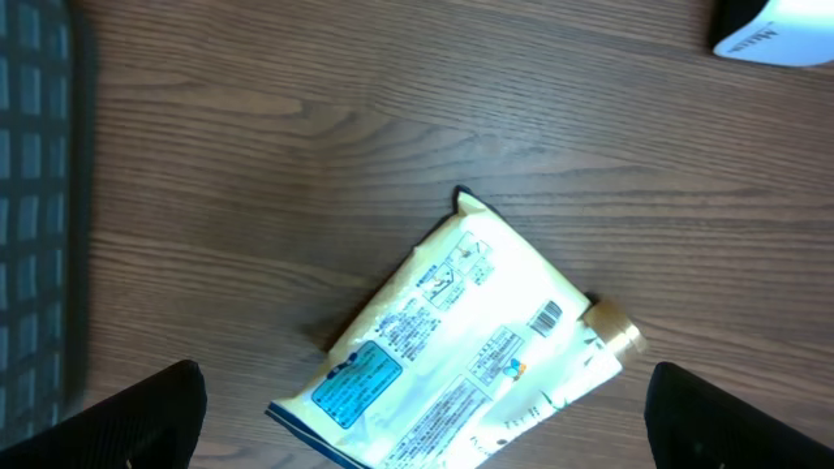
Teleop check — nudging the hand 0.43 meters forward, would it still be short of the printed pouches at pixel (458, 340)? (Y/N)
N

Which way should the end effector shift to line up with the printed pouches at pixel (458, 340), left or right?
Right

